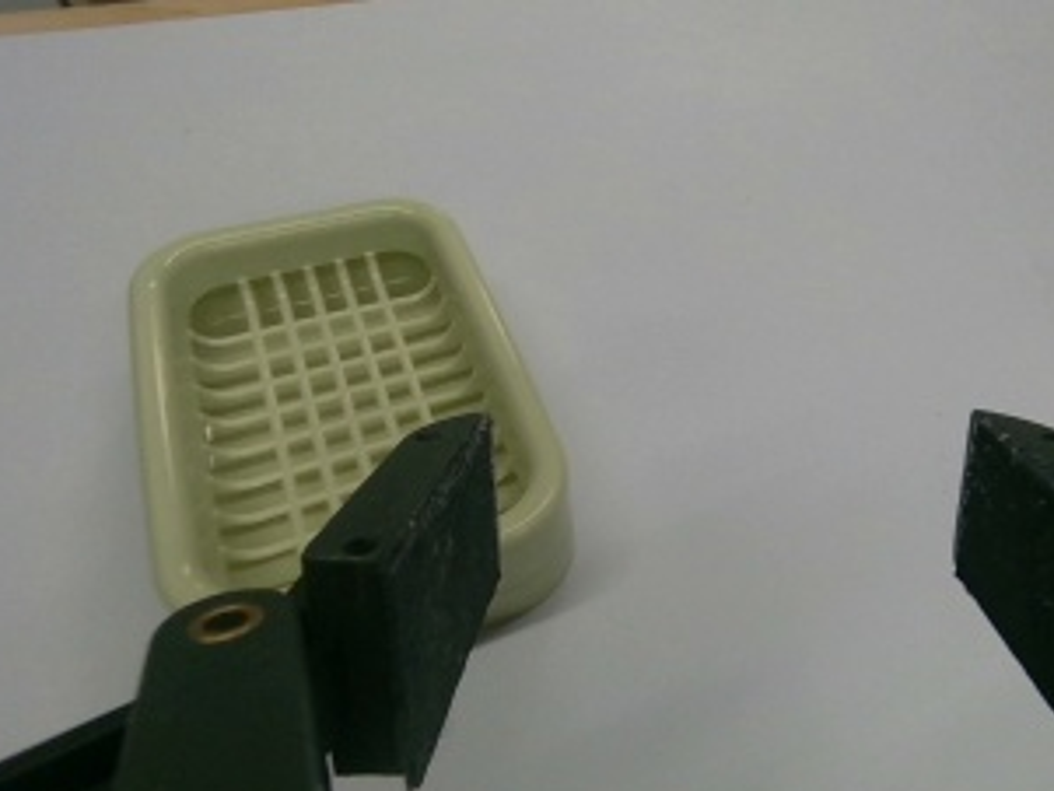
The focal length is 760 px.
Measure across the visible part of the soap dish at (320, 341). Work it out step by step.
Actual span ~ 8.8 cm
Edge pixels: (140, 439), (541, 402)
Span in the image = sqrt((541 - 140)**2 + (439 - 402)**2) = 403 px
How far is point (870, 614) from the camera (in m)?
0.187
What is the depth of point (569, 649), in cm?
17.4
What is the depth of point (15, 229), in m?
0.243
